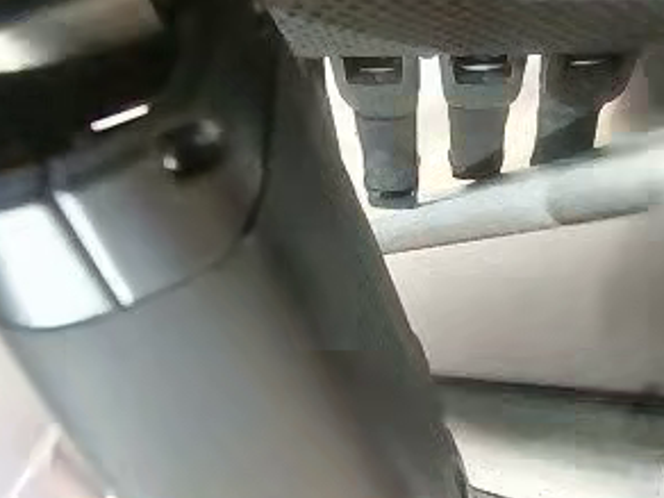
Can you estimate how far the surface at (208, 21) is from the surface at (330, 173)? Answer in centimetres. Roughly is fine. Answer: It's about 2 cm.
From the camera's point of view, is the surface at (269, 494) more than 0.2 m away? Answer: No
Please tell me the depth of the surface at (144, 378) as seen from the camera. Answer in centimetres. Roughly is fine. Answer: About 6 cm from the camera.
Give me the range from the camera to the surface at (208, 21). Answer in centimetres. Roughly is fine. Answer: Roughly 6 cm from the viewpoint.
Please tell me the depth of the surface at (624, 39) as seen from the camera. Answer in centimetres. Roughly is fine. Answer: Estimated at 7 cm.
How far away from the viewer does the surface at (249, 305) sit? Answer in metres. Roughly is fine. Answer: About 0.06 m.
